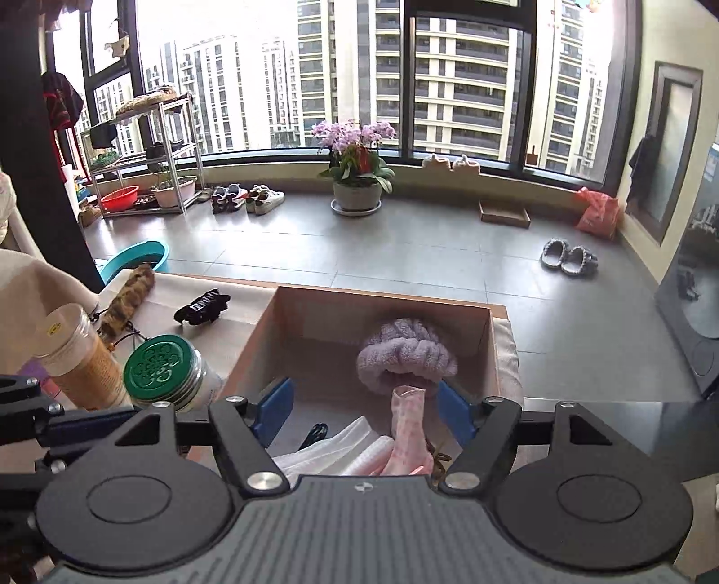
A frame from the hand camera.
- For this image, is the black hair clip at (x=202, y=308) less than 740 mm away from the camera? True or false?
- true
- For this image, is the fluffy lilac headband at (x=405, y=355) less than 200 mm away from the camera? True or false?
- false
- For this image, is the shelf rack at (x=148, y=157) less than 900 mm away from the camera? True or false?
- false
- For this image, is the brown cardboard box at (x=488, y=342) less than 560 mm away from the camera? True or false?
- true
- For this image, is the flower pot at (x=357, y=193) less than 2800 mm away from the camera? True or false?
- true
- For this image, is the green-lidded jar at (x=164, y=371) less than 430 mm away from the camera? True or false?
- true
